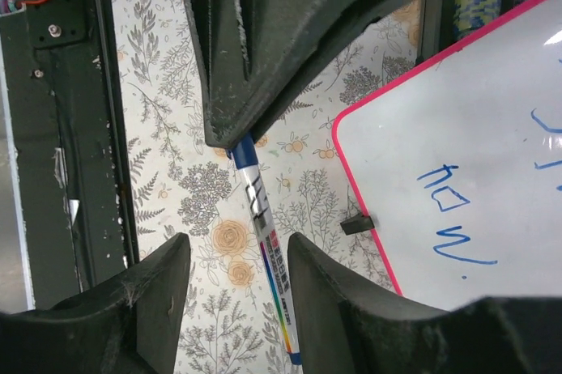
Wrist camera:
Q: Reading the image line by line, starting at the top like a page of text, which of the marker seen at x=244, y=156 or the blue writing seen at x=444, y=233 comes earlier?
A: The marker
Q: If the blue writing seen at x=444, y=233 and the marker seen at x=244, y=156 were swept leftward together in the camera's view, which of the blue writing seen at x=444, y=233 or the marker seen at x=244, y=156 would be at the back, liable to be bumped from behind?
A: The blue writing
Q: To put a marker next to the marker seen at x=244, y=156 on the side farthest from the blue writing seen at x=444, y=233, should it go on the left or right of the marker seen at x=244, y=156 in the photo?
A: Left
